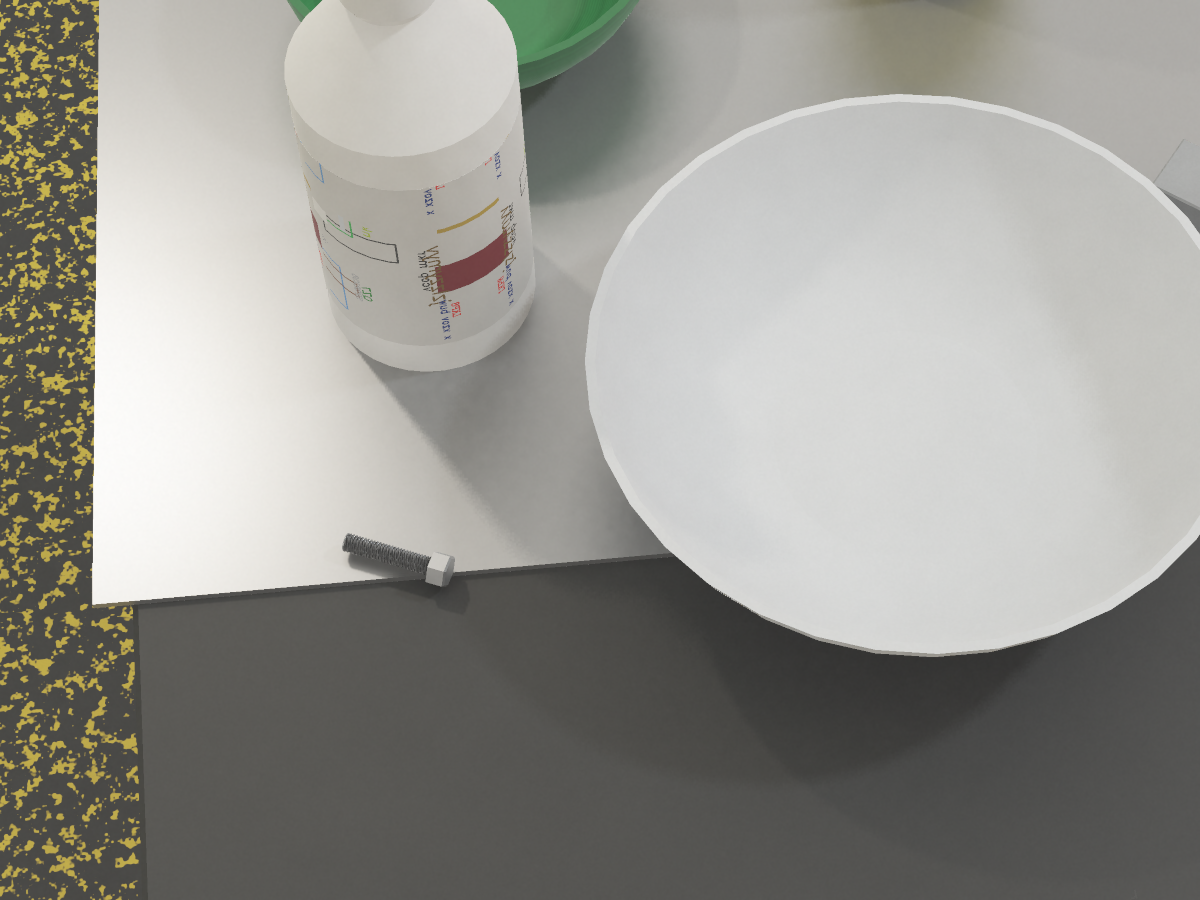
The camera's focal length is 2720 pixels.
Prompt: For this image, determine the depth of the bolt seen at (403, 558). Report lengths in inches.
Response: 32.1

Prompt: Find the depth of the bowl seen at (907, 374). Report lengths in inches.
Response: 33.4

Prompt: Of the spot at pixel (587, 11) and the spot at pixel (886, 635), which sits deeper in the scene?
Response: spot at pixel (587, 11)

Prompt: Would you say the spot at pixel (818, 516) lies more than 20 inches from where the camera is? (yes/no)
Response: yes

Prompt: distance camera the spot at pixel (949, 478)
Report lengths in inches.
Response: 32.6

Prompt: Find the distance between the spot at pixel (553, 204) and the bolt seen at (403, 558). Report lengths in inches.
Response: 5.6

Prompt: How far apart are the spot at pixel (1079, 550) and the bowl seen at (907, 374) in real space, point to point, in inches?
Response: 3.3

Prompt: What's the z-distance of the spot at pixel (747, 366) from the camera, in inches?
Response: 33.4

